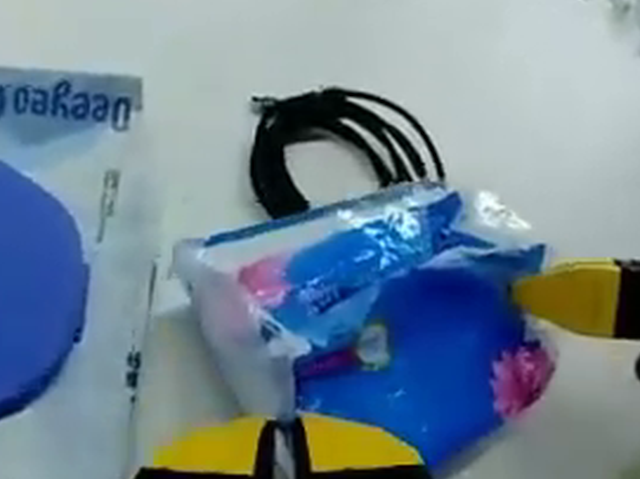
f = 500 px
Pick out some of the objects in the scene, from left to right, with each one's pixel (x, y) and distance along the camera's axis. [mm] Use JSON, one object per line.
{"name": "coiled black cable", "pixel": [348, 116], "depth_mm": 296}
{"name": "white blue plastic packet", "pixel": [393, 310], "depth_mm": 156}

